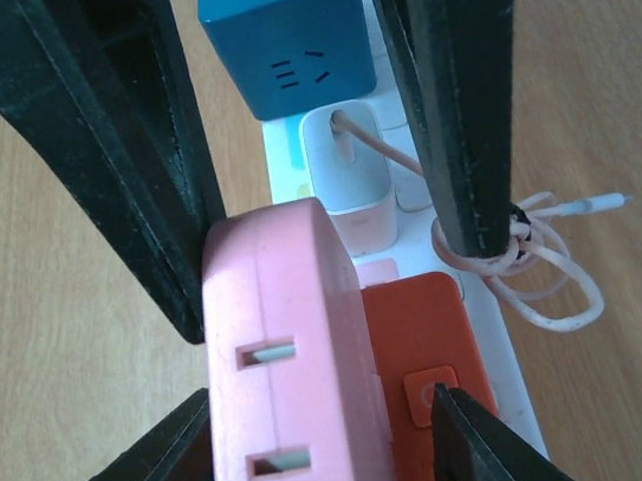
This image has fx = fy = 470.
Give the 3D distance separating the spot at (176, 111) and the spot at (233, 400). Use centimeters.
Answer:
5.1
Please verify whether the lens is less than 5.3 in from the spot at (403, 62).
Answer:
yes
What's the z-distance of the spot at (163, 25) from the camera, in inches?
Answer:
3.5
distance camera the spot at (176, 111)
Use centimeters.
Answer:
8.2
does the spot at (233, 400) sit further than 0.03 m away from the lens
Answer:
yes
